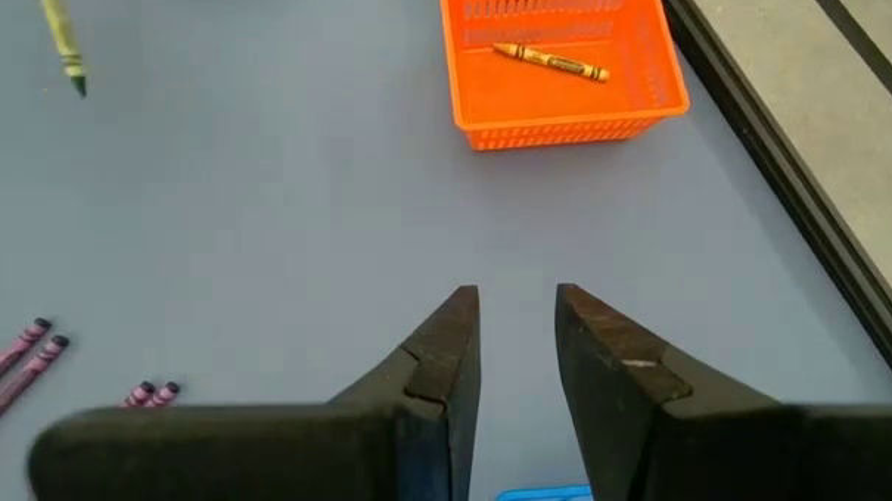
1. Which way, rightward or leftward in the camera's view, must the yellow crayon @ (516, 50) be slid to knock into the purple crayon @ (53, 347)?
leftward
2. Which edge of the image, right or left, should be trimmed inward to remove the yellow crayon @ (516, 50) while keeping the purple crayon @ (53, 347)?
right
